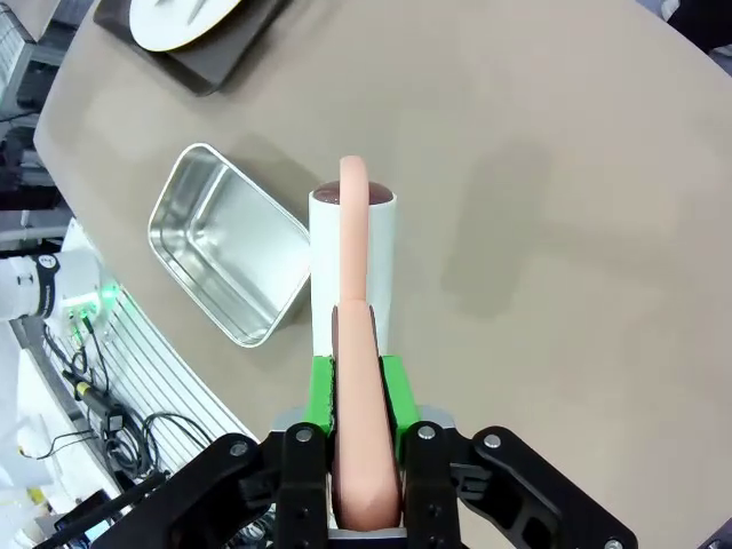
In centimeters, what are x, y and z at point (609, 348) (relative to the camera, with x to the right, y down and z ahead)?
(20.0, 5.4, 30.2)

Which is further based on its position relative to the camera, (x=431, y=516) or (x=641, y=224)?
(x=641, y=224)

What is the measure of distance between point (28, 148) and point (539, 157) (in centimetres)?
194.8

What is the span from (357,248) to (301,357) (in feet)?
0.842

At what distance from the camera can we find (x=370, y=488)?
0.096 meters

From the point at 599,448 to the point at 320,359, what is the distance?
0.986ft

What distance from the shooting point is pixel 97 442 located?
79.8cm

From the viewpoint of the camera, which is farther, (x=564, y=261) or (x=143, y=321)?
(x=143, y=321)

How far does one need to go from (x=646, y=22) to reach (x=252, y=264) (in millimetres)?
450

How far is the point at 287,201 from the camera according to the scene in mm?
391

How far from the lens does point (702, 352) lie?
0.886 ft

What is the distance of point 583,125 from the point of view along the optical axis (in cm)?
29.1

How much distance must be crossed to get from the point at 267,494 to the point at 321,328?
0.113 m

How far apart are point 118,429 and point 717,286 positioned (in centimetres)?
97.0

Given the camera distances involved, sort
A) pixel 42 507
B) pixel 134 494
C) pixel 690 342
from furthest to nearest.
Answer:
1. pixel 42 507
2. pixel 134 494
3. pixel 690 342

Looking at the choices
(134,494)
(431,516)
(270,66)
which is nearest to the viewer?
(431,516)

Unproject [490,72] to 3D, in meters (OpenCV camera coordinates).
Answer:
(0.104, -0.179, 0.313)

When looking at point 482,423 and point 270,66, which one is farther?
point 270,66

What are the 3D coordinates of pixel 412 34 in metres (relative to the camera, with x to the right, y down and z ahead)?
(0.041, -0.226, 0.331)

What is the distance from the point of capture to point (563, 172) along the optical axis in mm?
303

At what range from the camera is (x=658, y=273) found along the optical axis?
0.282 meters

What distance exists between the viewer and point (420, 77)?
0.334 meters

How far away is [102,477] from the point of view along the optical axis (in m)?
0.767
